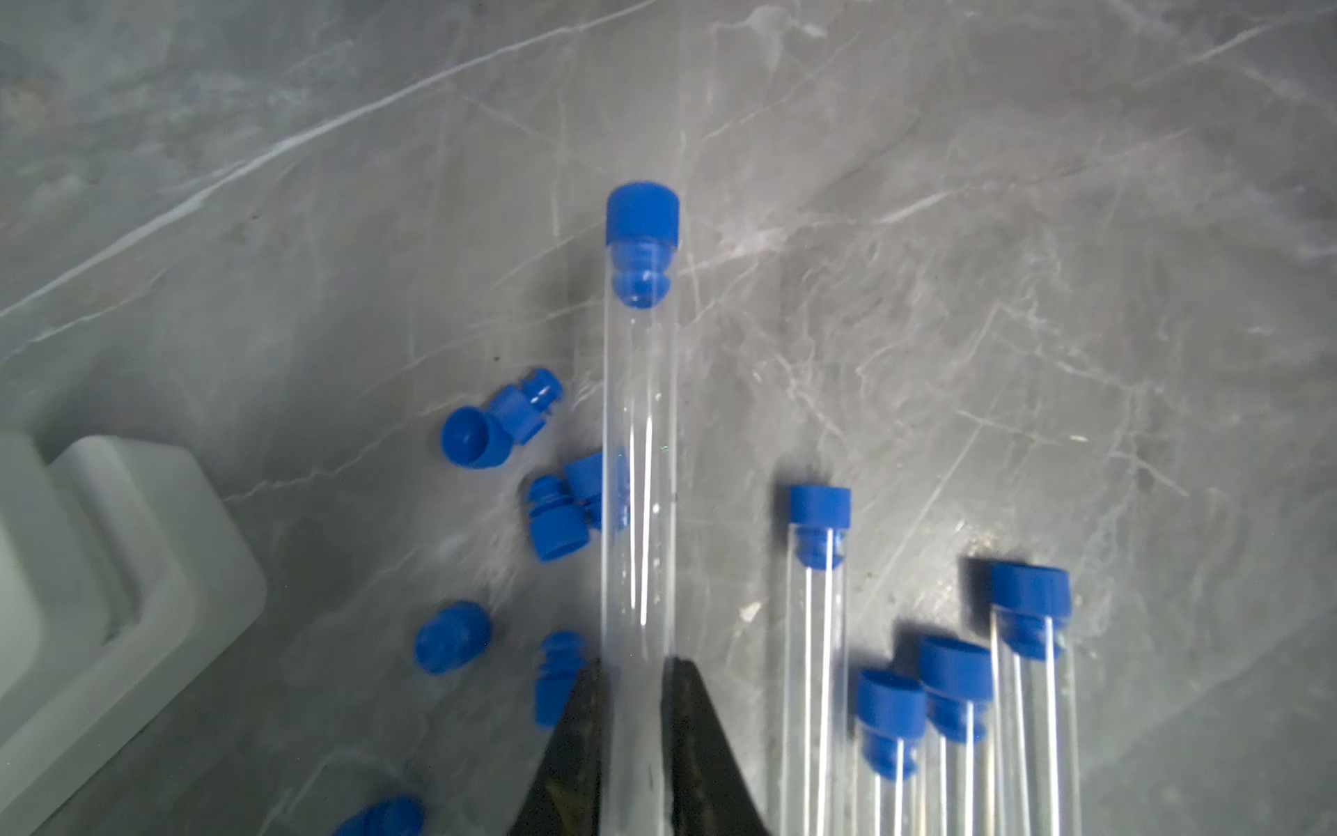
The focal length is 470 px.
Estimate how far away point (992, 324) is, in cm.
13.4
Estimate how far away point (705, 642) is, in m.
0.131
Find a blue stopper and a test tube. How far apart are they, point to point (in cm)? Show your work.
Blue stopper: at (452, 637), depth ≈ 12.4 cm
Test tube: at (815, 729), depth ≈ 12.5 cm
Difference across the image ≈ 9.9 cm
Depth difference = 12.5 - 12.4 = 0.1 cm
Total distance = √(difference across the image² + depth difference²) = √(9.9² + 0.1²) = 9.9 cm
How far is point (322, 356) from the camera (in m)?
0.157
